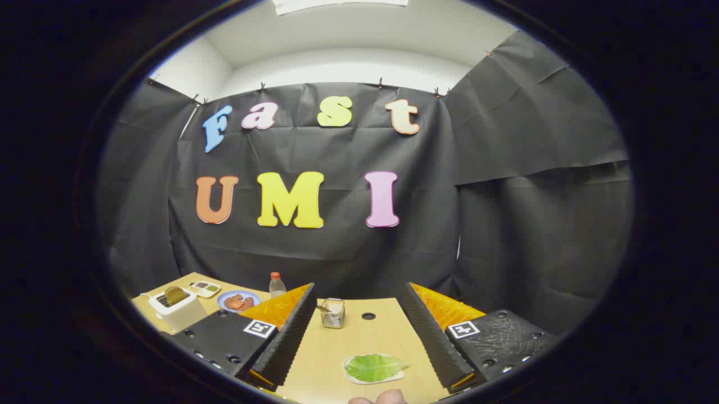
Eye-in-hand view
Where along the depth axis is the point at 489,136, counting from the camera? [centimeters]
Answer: 61.7 cm
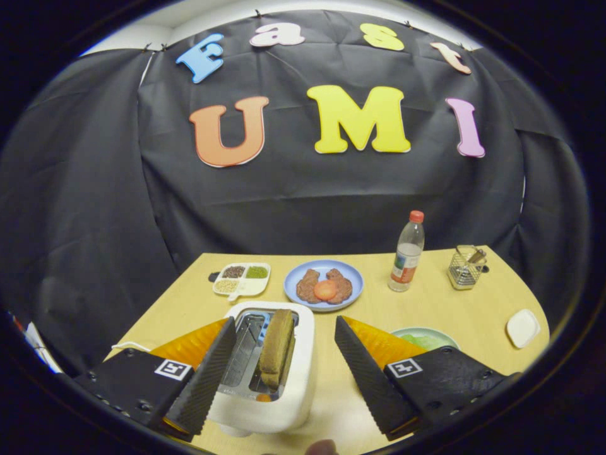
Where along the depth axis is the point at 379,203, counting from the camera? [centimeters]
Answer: 74.4 cm
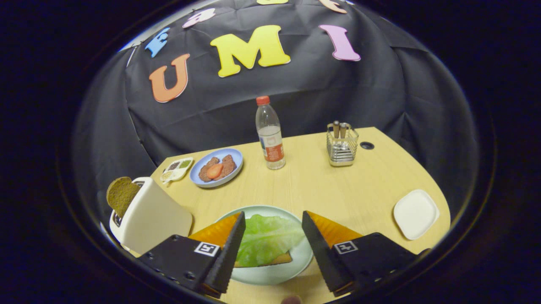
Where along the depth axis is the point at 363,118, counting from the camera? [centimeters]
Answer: 65.7 cm
